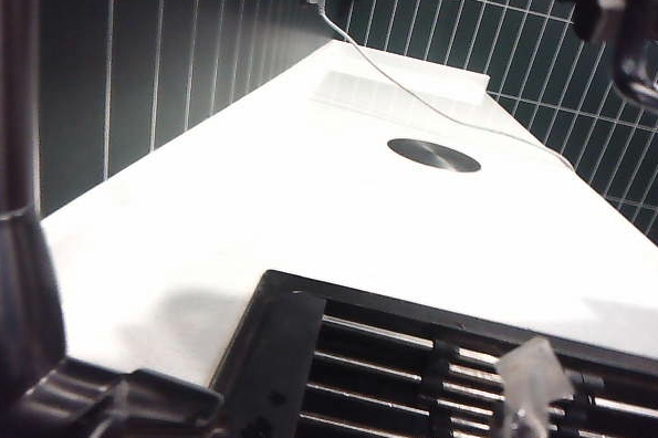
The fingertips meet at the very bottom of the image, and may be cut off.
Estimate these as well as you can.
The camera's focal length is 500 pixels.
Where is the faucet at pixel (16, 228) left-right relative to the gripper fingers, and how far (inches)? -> Close to 3.2 inches left.
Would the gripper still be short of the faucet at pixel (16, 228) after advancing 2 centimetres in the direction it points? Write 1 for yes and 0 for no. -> 1
